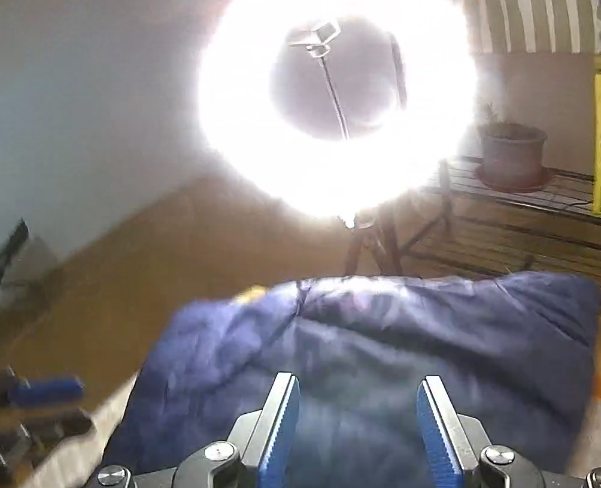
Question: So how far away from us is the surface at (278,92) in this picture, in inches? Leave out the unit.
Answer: 16

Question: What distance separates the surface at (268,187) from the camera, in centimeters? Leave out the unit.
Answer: 43

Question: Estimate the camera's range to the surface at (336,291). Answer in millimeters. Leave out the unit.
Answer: 287

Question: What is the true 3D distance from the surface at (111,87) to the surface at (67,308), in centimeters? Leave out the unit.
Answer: 132

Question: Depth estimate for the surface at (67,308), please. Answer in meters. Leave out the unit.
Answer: 1.41

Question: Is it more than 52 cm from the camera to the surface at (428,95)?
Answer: no

